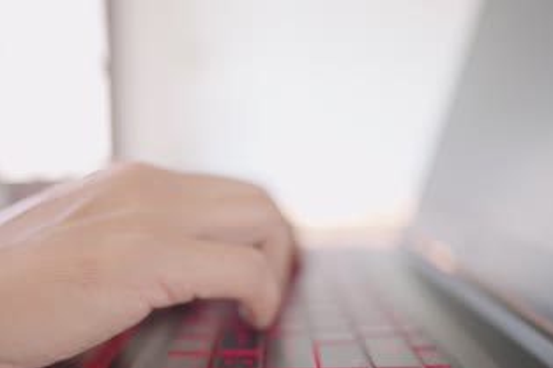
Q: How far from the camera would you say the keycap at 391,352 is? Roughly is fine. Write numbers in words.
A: Twenty-three centimetres
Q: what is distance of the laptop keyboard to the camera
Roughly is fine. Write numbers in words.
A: Twenty-three centimetres
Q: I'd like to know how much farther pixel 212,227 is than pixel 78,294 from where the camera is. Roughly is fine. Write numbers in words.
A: Four centimetres
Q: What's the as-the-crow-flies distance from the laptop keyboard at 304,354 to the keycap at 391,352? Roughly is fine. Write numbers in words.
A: Three centimetres
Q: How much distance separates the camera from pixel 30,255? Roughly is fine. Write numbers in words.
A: Twenty-one centimetres
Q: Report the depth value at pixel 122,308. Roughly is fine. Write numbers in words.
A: Twenty-one centimetres
